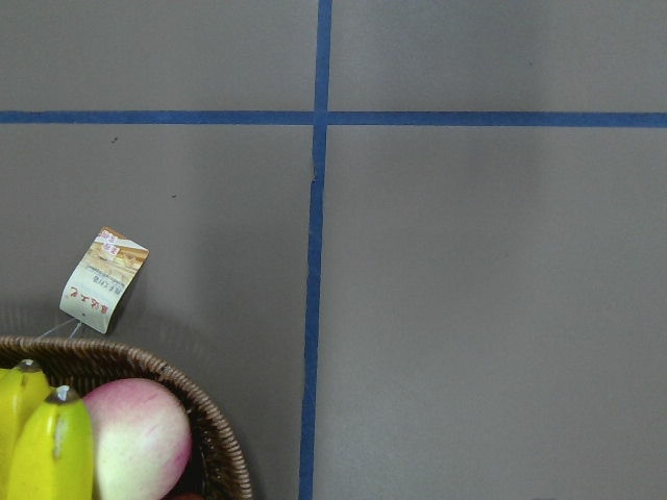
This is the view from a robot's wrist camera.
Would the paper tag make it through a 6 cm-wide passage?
Yes.

